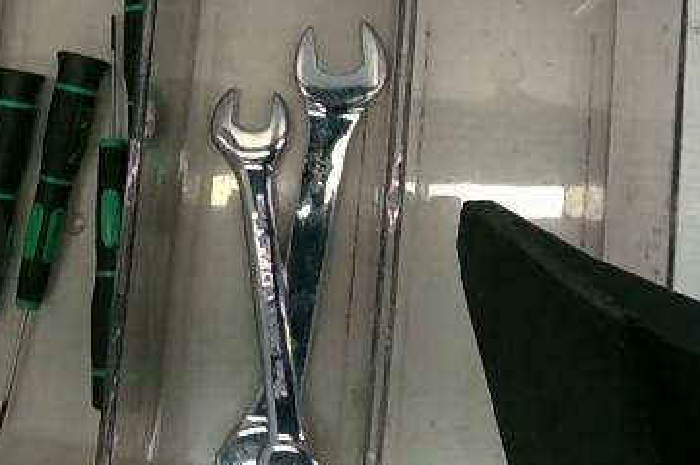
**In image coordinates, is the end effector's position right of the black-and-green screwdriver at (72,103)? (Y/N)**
Y

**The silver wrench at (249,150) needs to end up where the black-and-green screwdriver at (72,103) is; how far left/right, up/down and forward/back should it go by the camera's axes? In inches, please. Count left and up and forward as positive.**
[+2.5, +0.7, -0.1]

